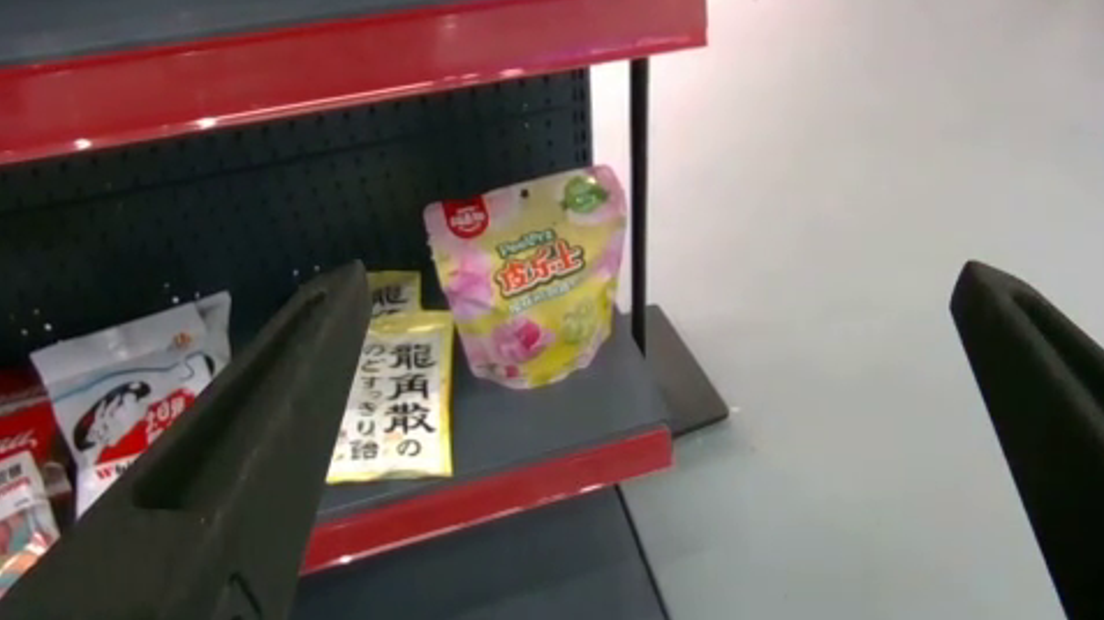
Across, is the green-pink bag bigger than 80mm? Yes
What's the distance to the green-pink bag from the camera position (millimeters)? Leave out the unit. 675
